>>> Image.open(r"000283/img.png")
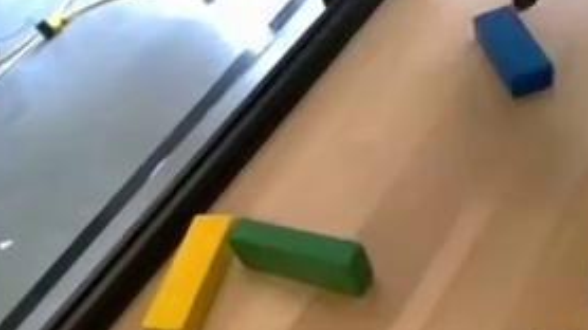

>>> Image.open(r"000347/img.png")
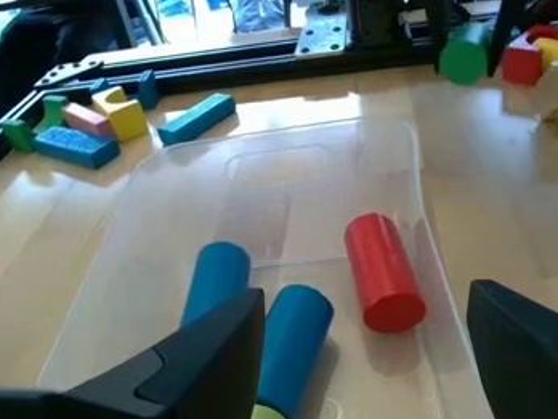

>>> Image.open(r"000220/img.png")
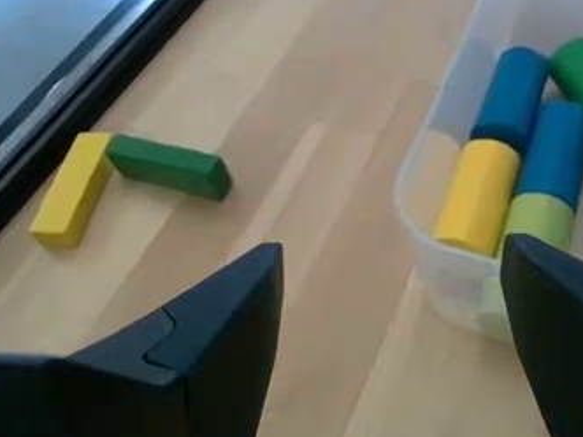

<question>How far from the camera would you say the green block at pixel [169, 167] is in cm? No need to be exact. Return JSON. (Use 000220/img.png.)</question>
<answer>{"estimate_cm": 33}</answer>
